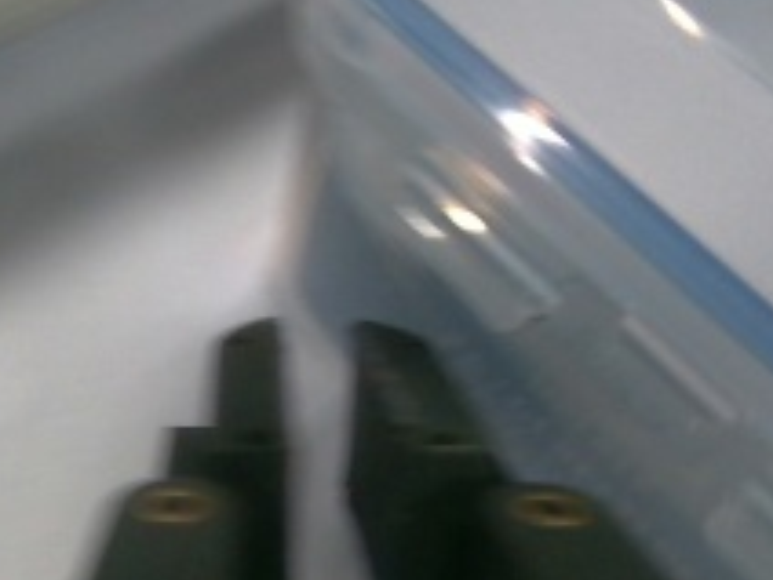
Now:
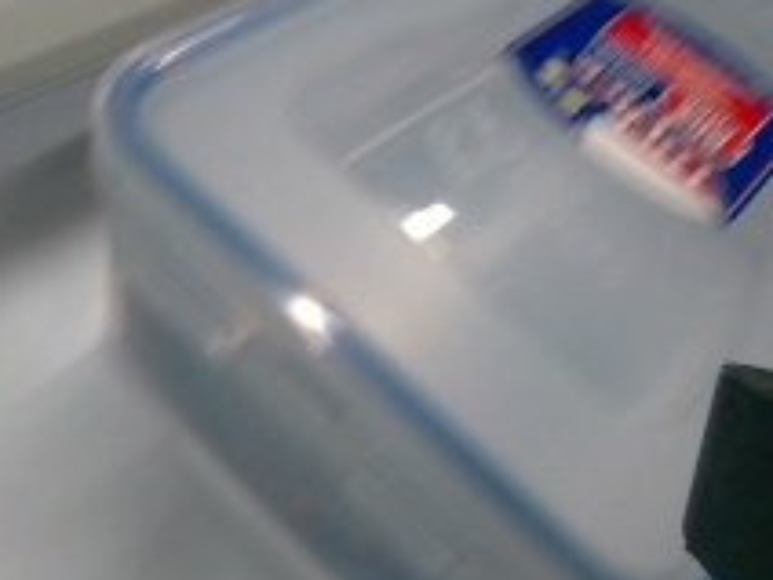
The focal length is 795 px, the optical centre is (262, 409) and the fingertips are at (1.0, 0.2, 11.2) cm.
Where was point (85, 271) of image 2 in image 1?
[251, 185]
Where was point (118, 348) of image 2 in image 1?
[294, 269]
